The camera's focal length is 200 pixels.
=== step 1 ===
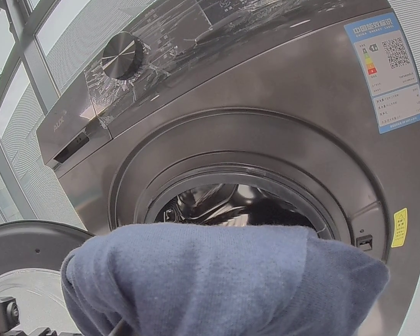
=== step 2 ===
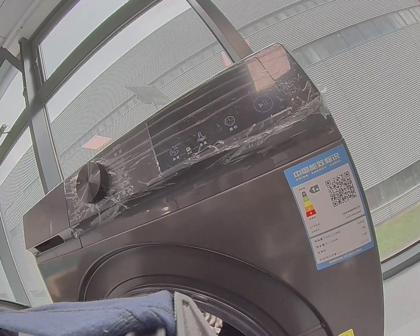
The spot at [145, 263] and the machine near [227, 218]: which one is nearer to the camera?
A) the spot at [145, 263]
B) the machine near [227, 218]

B

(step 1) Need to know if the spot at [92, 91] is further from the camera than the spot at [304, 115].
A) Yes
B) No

A

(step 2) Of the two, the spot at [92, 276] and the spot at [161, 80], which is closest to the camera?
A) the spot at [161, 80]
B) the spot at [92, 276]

B

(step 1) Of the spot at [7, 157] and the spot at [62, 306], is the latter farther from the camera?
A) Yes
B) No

B

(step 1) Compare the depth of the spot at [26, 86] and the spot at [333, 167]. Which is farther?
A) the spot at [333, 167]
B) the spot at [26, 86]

B

